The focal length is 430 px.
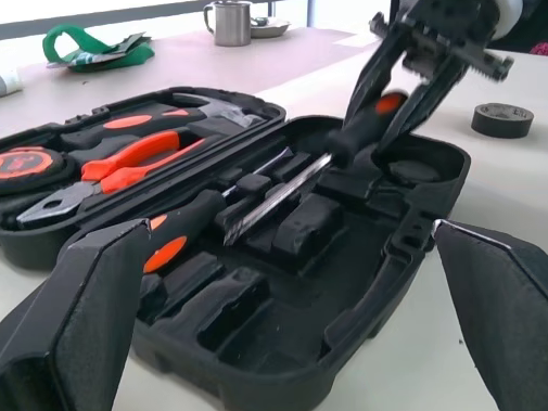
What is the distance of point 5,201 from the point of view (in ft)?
0.780

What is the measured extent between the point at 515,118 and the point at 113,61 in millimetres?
528

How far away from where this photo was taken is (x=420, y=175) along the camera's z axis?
0.287m

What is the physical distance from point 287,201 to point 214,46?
606 mm

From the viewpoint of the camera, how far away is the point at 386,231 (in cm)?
24.7

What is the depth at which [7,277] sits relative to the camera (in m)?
0.218

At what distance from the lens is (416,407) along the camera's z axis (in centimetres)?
15.9

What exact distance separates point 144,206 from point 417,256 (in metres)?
0.142

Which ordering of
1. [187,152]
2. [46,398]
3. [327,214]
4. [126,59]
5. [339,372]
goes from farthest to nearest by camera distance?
[126,59]
[187,152]
[327,214]
[339,372]
[46,398]

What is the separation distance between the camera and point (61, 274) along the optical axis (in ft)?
0.228

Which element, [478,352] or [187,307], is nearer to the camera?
[478,352]

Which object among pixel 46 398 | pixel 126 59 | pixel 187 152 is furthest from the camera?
pixel 126 59

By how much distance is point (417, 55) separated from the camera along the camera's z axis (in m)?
0.289

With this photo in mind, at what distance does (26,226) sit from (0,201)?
0.111 feet

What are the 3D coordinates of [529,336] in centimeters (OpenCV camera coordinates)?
(4.1, 2.1, 7.0)

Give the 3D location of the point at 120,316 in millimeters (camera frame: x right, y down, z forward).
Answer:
(-29, 21, 80)

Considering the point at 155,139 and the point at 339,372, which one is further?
the point at 155,139

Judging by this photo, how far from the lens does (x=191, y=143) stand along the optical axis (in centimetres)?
32.9

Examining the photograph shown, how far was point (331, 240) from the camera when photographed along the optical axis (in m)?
0.238

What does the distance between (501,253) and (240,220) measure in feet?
0.565

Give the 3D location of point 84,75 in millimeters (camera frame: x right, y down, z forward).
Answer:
(-272, -186, 600)

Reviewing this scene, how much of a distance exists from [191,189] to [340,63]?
476 millimetres

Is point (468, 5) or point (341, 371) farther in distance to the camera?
point (468, 5)
